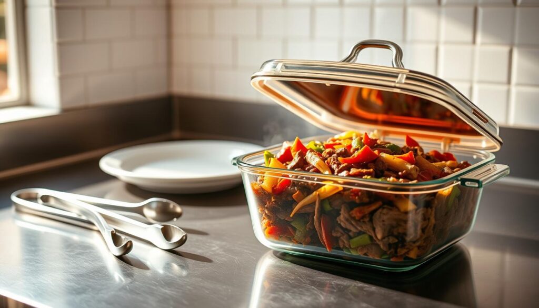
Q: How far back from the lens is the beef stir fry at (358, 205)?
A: ~77.3 cm
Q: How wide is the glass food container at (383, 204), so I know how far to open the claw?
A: ~23.3 cm
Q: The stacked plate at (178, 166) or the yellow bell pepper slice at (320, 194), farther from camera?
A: the stacked plate
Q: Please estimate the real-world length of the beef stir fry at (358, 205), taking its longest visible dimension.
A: ~18.5 cm
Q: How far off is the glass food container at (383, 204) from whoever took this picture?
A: ~77.0 cm
